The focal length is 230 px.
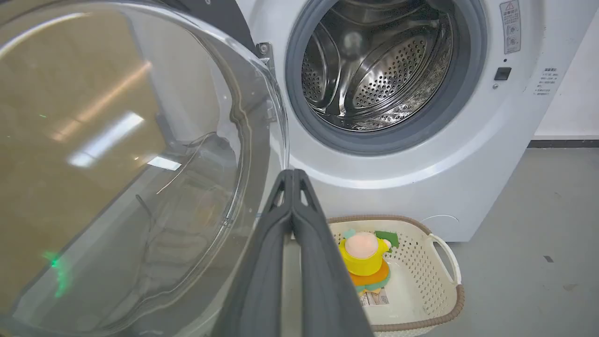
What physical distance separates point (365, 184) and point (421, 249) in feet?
0.682

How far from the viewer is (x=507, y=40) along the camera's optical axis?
1.160ft

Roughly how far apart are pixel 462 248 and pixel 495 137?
1.235 ft

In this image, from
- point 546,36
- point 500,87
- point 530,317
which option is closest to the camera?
point 546,36

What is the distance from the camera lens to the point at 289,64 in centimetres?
40.6

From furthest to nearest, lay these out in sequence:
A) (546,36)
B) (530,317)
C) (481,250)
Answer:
(481,250) → (530,317) → (546,36)

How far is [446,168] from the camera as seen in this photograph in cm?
48.8

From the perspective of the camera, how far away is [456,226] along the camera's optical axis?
1.947 feet

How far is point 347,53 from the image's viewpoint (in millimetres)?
735

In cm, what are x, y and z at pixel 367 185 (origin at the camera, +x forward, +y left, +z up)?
(53.8, -16.4, -5.2)

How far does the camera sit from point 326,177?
1.773 feet

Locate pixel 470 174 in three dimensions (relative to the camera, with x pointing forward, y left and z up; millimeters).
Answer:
(492, -378, -24)

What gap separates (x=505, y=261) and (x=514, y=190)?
0.351 meters

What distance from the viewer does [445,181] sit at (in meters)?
0.509

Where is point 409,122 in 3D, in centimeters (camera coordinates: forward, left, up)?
(49.0, -24.1, 8.8)

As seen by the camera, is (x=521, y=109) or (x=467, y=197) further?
(x=467, y=197)

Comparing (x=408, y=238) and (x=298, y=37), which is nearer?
(x=298, y=37)

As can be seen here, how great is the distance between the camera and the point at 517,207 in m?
0.746

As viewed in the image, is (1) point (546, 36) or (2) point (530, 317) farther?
(2) point (530, 317)

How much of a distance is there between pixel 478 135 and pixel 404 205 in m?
0.218

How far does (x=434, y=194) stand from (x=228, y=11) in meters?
0.546

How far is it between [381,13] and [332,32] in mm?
149

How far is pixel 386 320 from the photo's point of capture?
0.512 meters
